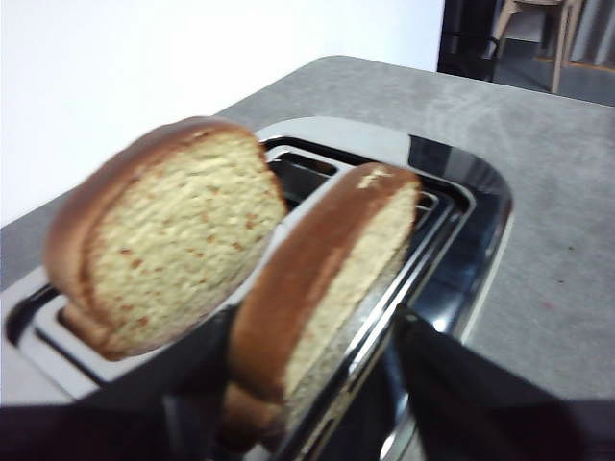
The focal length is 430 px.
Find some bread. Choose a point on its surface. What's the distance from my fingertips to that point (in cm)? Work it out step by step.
Where the fingertips would meet: at (314, 318), depth ~ 13.3 cm
Bread: at (165, 230), depth ~ 17.0 cm
Forward = object depth - fingertip depth = 17.0 - 13.3 = 3.7 cm
Right of the fingertips ~ -5.8 cm
Down from the fingertips ~ -2.7 cm
Distance = sqrt(forward**2 + right**2 + down**2) = sqrt(3.7**2 + (-5.8)**2 + (-2.7)**2) = 7.4 cm
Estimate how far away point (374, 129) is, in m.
0.270
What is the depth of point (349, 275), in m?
0.128
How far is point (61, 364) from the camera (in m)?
0.147
